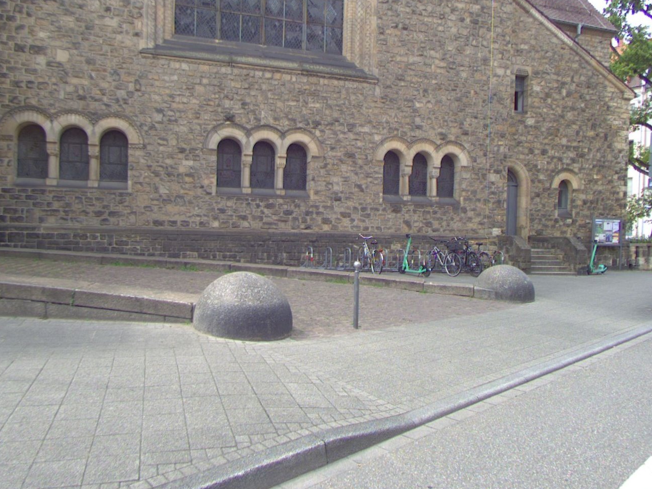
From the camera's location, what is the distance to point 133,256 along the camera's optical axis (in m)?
11.7

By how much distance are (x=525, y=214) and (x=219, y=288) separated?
15.8 meters

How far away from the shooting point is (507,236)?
17.1 m

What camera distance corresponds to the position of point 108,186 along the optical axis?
13.3 meters

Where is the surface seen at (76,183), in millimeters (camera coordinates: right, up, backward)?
(-6772, 1572, -13130)

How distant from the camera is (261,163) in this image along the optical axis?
15.1 metres

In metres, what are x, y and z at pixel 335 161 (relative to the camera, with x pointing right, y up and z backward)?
(0.28, 2.45, -15.45)

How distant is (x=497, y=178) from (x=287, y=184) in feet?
24.0

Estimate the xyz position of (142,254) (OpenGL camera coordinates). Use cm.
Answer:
(-463, -25, -1233)

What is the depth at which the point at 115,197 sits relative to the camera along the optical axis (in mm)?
13329

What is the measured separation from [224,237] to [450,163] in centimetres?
823

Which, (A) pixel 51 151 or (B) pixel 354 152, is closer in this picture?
(A) pixel 51 151

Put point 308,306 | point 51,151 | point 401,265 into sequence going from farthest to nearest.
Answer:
point 401,265
point 51,151
point 308,306

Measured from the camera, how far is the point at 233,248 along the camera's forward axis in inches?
567

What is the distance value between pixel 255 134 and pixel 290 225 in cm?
279

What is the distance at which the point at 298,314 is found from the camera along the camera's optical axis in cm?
758

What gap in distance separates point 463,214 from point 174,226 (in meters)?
9.41

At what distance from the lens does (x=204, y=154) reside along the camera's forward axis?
14.1 meters

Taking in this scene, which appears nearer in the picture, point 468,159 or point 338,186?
point 338,186

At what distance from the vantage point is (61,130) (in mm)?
13091

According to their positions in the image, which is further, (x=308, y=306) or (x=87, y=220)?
(x=87, y=220)

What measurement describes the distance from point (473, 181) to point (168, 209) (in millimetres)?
9991

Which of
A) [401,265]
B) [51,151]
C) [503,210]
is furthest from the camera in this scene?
[503,210]
